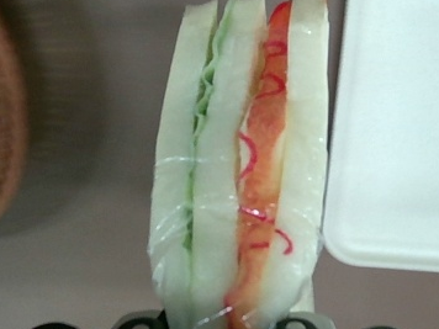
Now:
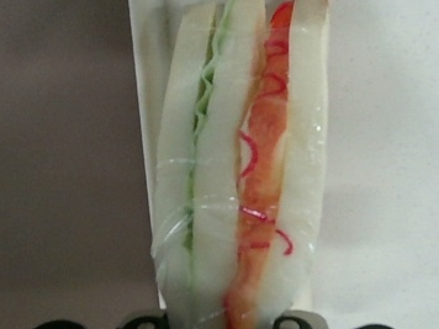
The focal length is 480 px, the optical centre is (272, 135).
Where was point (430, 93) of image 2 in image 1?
out of view
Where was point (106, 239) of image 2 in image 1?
hidden
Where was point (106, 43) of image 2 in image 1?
hidden
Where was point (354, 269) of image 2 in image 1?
out of view
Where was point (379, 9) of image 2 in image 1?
out of view
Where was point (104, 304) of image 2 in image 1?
hidden
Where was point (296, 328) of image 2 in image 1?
on the gripper
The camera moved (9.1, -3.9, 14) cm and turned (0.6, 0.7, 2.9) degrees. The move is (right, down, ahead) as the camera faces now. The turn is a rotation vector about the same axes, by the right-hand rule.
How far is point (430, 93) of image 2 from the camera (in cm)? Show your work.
In image 1: out of view, so can't triangulate
Estimated depth ≈ 19.4 cm
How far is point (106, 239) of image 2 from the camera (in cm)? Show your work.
In image 1: hidden, so can't triangulate
Estimated depth ≈ 22.9 cm
